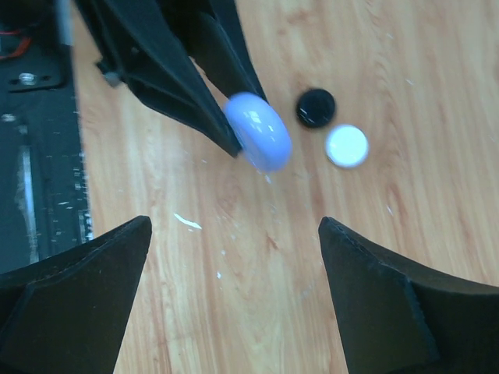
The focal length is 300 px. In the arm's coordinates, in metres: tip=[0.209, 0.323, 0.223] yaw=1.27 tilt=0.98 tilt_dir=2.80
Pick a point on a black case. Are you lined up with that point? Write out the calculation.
Black case: at (316, 107)
Spot straight below the gripper: (230, 220)
Offset right in the picture ≈ 0.098 m
Offset up in the picture ≈ 0.131 m
Picture right, in the arm's axes = (cos(yaw), sin(yaw)) = (cos(1.27), sin(1.27)) = (0.296, 0.955)
Picture up, in the arm's axes = (-sin(yaw), cos(yaw)) = (-0.955, 0.296)
Move = offset right × picture right + offset up × picture up = 0.098 × (0.296, 0.955) + 0.131 × (-0.955, 0.296) = (-0.096, 0.132) m
New position = tip + move = (0.209, 0.323) + (-0.096, 0.132) = (0.113, 0.455) m
Distance to move = √((-0.096)² + 0.132²) = 0.163 m
Lined up (within 0.02 m)? 0.163 ≥ 0.02, so no
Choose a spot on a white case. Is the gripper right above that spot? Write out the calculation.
White case: at (347, 145)
Spot straight below the gripper: (230, 220)
Offset right in the picture ≈ 0.134 m
Offset up in the picture ≈ 0.088 m
Picture right, in the arm's axes = (cos(yaw), sin(yaw)) = (cos(1.27), sin(1.27)) = (0.296, 0.955)
Picture up, in the arm's axes = (-sin(yaw), cos(yaw)) = (-0.955, 0.296)
Move = offset right × picture right + offset up × picture up = 0.134 × (0.296, 0.955) + 0.088 × (-0.955, 0.296) = (-0.044, 0.154) m
New position = tip + move = (0.209, 0.323) + (-0.044, 0.154) = (0.165, 0.477) m
Distance to move = √((-0.044)² + 0.154²) = 0.160 m
Lined up (within 0.02 m)? 0.160 ≥ 0.02, so no
